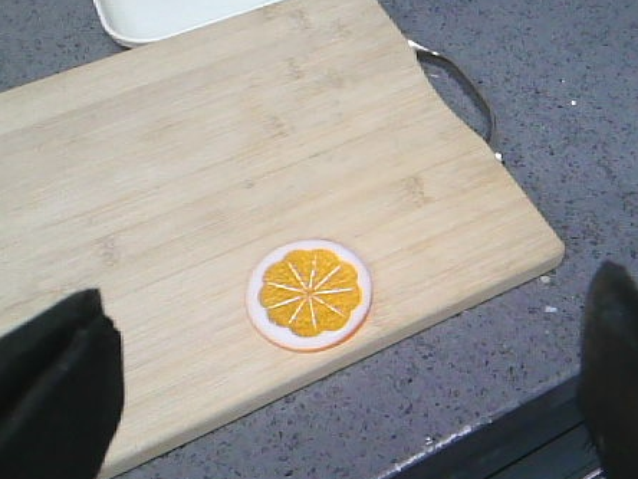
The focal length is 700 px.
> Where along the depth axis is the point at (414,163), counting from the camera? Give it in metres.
0.368
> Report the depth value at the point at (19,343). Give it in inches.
3.4
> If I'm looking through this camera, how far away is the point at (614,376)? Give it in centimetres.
9.5
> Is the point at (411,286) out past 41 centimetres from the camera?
no
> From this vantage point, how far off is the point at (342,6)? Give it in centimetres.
44.2
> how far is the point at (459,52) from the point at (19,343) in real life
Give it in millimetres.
386
